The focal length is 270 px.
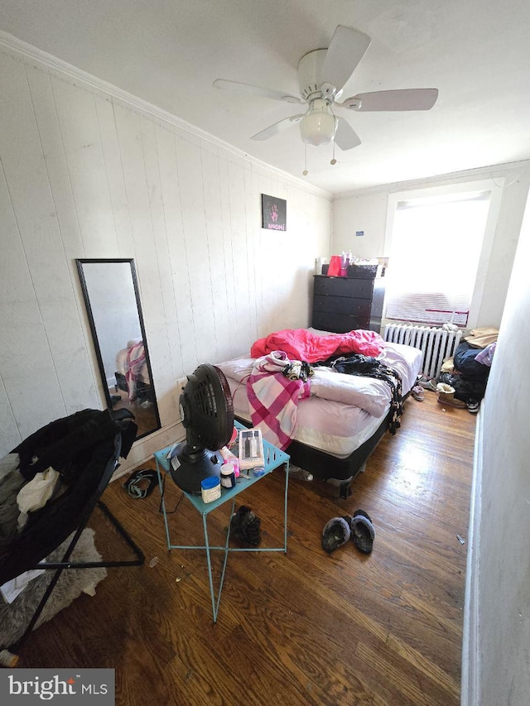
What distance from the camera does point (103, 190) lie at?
1.65 m

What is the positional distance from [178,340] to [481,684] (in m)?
2.27

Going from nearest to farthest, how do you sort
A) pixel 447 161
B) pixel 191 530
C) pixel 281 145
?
pixel 191 530 → pixel 281 145 → pixel 447 161

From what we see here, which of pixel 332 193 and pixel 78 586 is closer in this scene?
pixel 78 586

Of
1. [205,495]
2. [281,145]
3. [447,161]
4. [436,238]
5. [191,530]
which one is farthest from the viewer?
[436,238]

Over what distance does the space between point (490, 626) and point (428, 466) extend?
4.20 ft

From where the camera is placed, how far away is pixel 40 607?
1098 millimetres

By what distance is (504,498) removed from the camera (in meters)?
1.03

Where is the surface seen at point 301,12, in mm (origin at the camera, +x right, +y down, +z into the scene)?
(147, -1388, 1104)

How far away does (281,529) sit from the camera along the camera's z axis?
1571 mm

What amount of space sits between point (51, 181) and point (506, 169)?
13.0 ft

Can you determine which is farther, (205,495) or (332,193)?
(332,193)

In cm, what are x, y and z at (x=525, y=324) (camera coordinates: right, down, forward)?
(131, -14, 137)

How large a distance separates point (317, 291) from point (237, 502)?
281cm

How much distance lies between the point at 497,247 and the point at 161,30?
11.4 feet

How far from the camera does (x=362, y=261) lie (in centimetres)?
362

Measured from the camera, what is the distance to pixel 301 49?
128 centimetres

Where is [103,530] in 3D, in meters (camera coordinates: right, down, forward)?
(-0.93, 1.02, 1.57)

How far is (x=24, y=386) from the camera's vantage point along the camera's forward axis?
148 centimetres

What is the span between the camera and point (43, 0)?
40.8 inches

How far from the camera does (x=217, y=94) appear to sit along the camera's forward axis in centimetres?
161

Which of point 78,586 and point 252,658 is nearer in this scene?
point 252,658

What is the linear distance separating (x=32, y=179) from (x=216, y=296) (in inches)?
54.5
